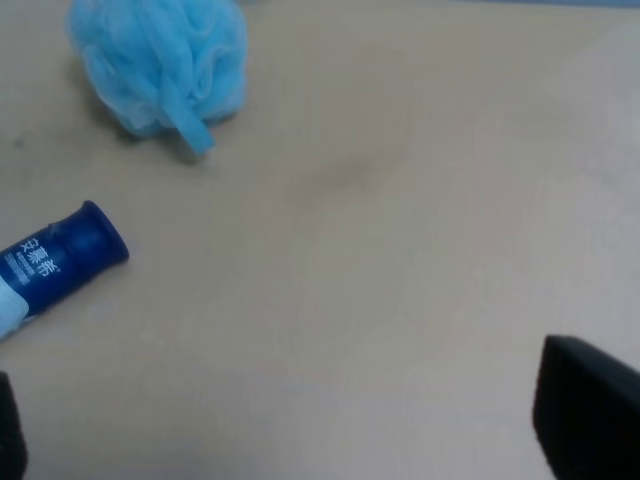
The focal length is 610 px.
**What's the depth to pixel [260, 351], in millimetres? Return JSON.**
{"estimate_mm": 397}

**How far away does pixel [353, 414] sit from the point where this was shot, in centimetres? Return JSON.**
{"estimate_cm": 37.4}

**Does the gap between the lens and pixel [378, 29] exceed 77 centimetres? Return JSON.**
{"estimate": false}

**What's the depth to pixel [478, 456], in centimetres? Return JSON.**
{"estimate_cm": 36.0}

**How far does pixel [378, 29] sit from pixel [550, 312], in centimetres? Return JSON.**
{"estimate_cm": 32.1}

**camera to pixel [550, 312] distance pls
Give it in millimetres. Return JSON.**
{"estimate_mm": 413}

